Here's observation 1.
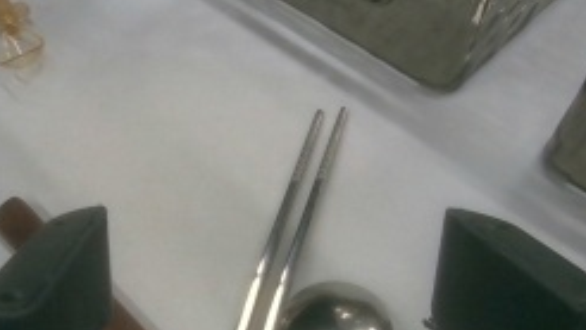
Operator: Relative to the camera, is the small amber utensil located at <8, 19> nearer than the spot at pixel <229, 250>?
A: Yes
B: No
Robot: B: No
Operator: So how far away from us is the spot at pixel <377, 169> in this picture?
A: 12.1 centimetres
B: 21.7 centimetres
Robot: B: 21.7 centimetres
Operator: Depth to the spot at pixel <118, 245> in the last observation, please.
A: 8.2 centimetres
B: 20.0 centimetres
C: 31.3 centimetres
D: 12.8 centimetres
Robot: B: 20.0 centimetres
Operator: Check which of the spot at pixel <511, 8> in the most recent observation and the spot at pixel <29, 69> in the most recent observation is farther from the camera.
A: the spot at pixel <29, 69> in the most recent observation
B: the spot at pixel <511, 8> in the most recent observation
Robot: A: the spot at pixel <29, 69> in the most recent observation
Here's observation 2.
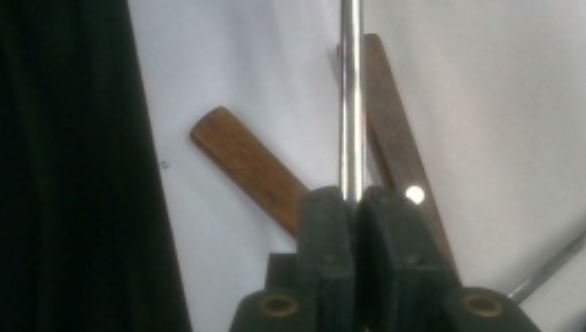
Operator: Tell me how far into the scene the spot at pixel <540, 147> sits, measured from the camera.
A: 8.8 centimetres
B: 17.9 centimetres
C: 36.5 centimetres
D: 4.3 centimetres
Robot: B: 17.9 centimetres
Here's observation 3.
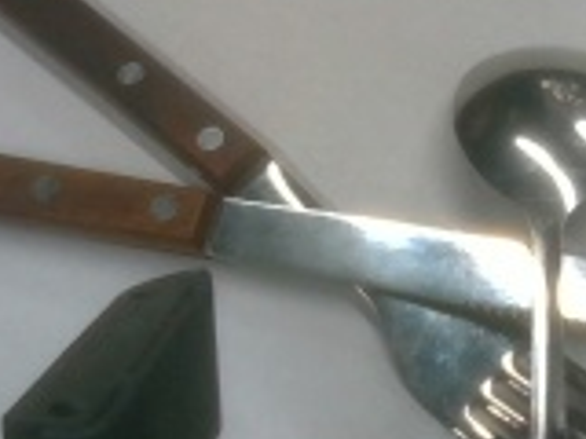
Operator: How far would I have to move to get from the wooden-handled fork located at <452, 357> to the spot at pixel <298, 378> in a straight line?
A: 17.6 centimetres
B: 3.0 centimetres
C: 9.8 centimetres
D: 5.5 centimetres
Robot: B: 3.0 centimetres
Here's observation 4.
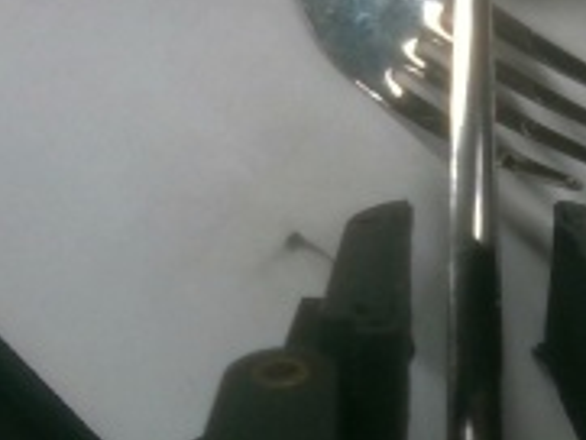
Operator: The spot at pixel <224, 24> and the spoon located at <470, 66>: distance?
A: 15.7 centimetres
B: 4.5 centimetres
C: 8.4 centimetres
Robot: B: 4.5 centimetres
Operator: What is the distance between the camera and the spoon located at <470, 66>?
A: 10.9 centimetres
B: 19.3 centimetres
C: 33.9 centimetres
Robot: A: 10.9 centimetres
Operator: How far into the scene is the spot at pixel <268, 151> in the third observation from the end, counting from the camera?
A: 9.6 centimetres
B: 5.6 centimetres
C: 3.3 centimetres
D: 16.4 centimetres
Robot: D: 16.4 centimetres
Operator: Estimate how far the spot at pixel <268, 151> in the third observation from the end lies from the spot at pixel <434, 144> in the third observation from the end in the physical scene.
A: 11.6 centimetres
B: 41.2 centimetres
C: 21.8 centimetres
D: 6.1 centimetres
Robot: D: 6.1 centimetres
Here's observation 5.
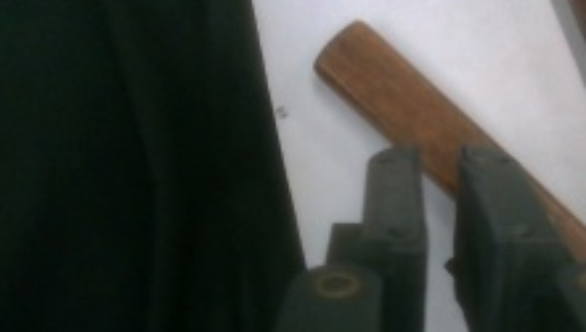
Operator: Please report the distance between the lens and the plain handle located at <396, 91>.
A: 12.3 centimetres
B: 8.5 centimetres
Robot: A: 12.3 centimetres
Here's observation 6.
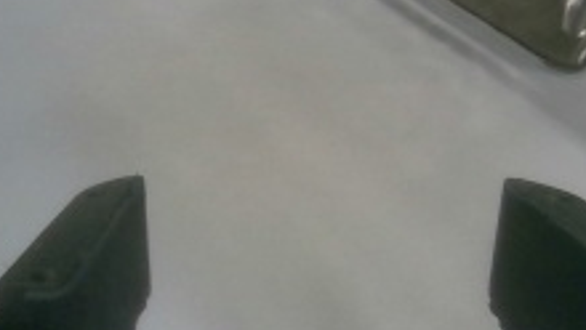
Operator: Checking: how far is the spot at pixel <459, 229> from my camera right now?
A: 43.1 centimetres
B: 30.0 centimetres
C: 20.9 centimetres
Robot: C: 20.9 centimetres
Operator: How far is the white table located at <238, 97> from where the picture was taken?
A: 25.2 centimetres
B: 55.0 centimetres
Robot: A: 25.2 centimetres
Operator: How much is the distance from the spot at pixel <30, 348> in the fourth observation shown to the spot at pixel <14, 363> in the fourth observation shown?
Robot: 0.4 centimetres
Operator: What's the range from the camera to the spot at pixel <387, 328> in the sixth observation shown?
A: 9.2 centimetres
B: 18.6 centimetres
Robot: B: 18.6 centimetres
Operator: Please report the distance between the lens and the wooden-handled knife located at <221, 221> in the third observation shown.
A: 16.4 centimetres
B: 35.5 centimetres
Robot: A: 16.4 centimetres
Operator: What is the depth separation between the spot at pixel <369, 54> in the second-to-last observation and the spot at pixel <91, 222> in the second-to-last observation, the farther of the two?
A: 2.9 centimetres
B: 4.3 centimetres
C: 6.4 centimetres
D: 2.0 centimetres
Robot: C: 6.4 centimetres
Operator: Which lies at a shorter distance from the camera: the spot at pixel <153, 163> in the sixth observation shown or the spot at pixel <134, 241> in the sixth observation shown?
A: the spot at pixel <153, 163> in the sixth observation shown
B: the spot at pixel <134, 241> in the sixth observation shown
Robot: B: the spot at pixel <134, 241> in the sixth observation shown
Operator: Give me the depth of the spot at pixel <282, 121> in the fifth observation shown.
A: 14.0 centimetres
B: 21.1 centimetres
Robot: A: 14.0 centimetres
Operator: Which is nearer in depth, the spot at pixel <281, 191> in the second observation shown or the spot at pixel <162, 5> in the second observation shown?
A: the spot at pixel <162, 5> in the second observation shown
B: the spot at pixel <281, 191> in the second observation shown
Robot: B: the spot at pixel <281, 191> in the second observation shown
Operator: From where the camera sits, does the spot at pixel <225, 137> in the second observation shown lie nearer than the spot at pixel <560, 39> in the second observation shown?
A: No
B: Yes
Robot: B: Yes
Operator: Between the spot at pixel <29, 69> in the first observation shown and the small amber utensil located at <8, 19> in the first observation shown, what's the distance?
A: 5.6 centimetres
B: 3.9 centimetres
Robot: B: 3.9 centimetres
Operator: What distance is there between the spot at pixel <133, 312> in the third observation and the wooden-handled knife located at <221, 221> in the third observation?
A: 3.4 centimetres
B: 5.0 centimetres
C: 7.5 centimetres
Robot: C: 7.5 centimetres
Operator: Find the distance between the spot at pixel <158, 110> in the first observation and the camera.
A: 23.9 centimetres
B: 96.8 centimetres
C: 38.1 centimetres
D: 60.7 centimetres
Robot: A: 23.9 centimetres
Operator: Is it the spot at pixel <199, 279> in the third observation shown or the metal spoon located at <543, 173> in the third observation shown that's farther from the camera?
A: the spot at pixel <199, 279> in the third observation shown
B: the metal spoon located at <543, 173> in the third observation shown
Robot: B: the metal spoon located at <543, 173> in the third observation shown
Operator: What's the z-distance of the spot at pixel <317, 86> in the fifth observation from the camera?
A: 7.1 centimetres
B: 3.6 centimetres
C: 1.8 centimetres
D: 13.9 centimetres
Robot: D: 13.9 centimetres
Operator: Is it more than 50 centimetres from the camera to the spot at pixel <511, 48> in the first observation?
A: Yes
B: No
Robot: B: No
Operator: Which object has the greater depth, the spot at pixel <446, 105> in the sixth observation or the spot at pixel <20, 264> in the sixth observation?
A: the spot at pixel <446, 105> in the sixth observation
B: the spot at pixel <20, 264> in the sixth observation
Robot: A: the spot at pixel <446, 105> in the sixth observation
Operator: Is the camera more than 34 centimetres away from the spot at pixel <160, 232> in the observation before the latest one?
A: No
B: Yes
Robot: A: No
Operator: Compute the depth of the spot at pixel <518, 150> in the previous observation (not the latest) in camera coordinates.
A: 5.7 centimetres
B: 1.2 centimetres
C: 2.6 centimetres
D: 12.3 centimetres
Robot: D: 12.3 centimetres
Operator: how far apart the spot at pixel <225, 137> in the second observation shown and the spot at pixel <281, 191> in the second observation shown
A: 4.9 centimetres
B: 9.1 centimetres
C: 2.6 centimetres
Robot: C: 2.6 centimetres
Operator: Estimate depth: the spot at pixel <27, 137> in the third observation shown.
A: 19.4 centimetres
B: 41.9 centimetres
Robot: A: 19.4 centimetres
